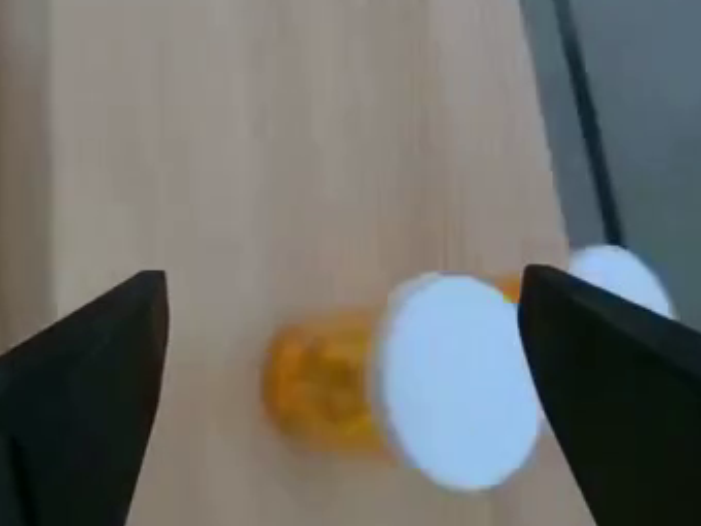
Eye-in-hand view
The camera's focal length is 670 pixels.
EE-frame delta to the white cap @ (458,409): Right by 27 mm, then down by 40 mm, then forward by 22 mm.
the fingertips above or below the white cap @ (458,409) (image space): Above.
